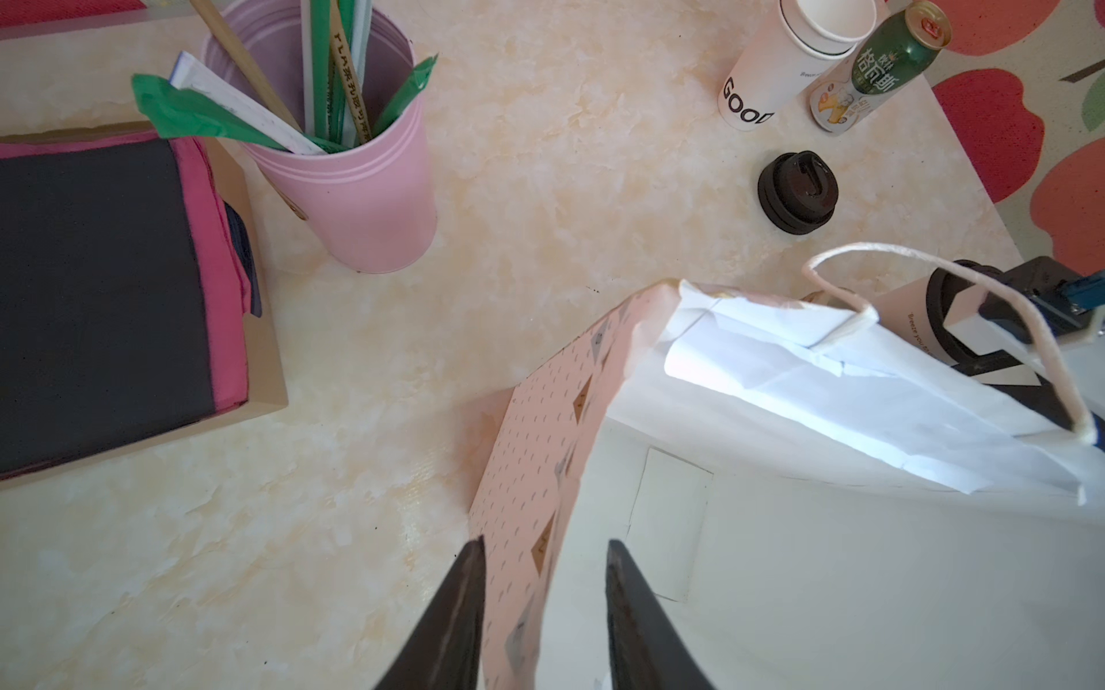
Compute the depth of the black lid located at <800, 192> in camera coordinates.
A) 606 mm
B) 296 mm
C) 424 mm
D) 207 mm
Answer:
C
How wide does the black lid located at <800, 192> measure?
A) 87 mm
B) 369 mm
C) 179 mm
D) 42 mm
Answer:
A
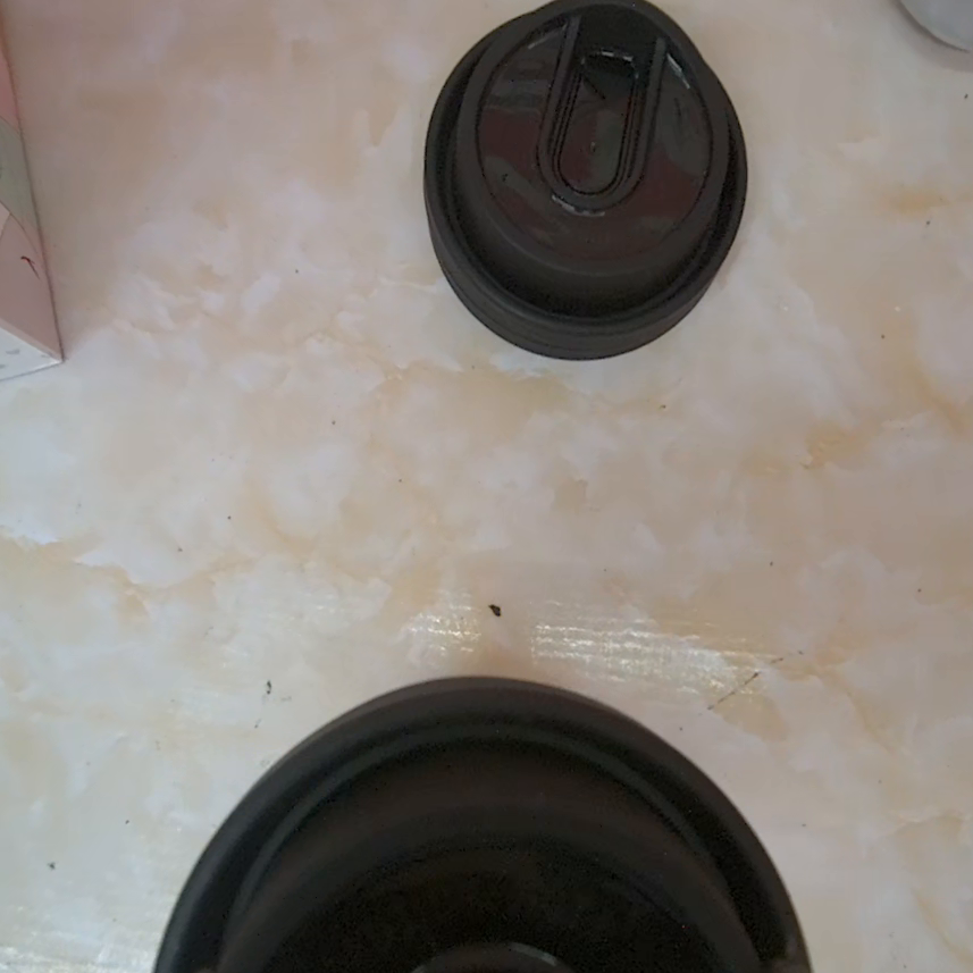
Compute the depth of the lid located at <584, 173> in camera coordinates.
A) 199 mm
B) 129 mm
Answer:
A
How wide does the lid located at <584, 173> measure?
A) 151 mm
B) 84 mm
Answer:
B
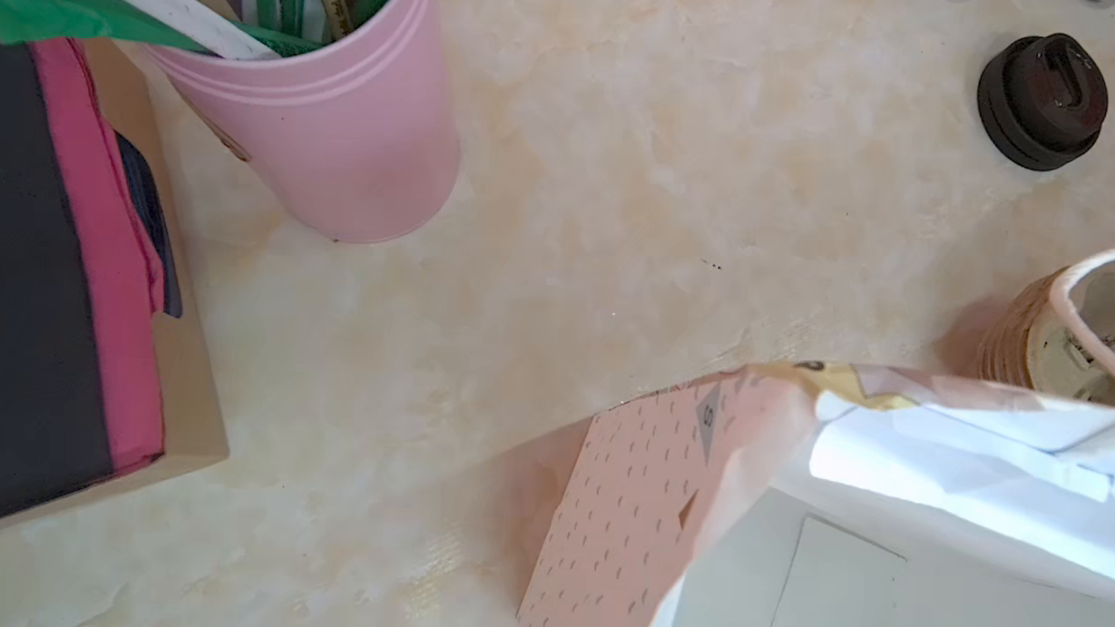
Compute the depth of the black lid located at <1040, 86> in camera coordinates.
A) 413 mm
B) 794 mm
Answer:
A
